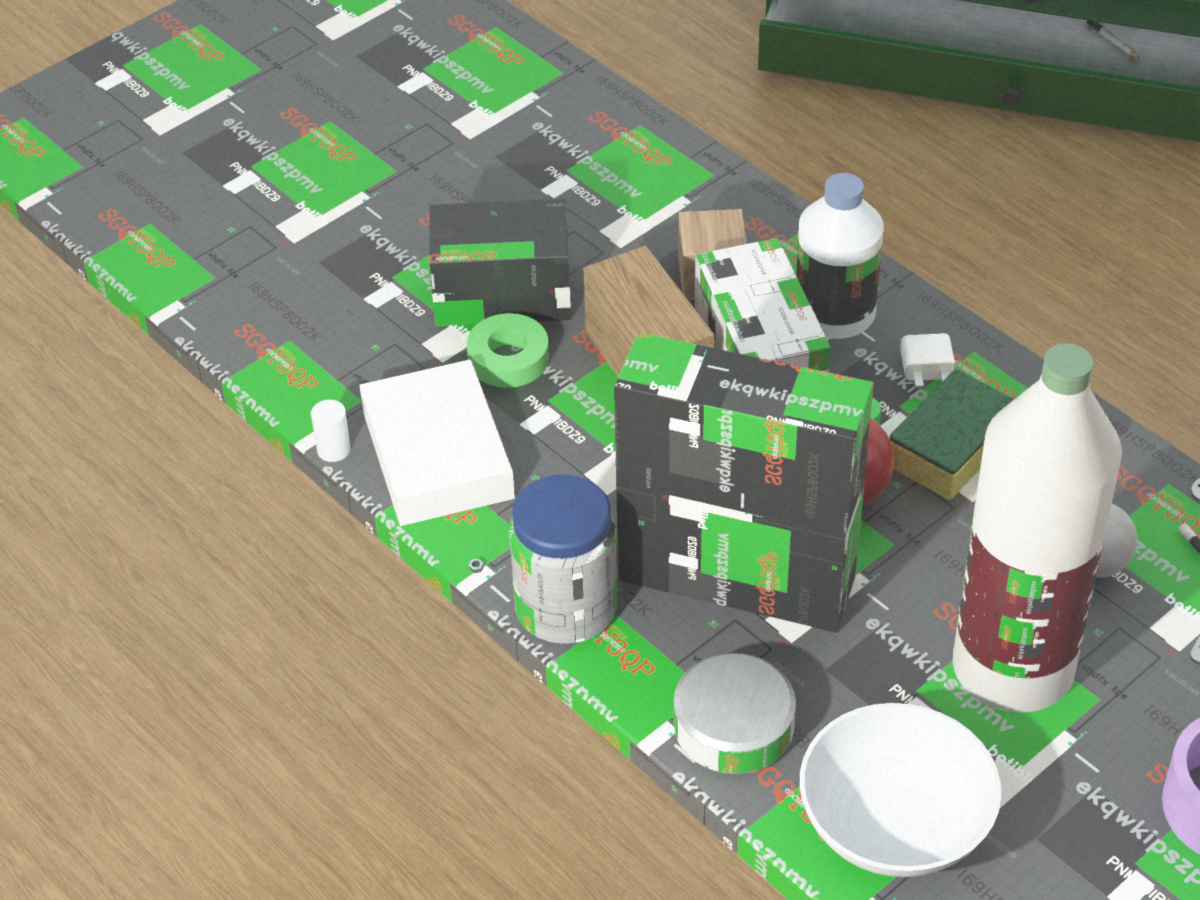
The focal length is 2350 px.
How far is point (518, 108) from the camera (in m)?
2.133
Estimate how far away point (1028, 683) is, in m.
1.645
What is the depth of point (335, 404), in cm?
182.8
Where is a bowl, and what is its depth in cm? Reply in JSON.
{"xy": [900, 789], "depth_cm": 162.3}
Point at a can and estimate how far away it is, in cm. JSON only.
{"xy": [734, 713], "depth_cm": 163.2}
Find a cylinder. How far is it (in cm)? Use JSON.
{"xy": [330, 430], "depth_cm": 181.9}
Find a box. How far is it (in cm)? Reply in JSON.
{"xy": [499, 261], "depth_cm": 189.4}
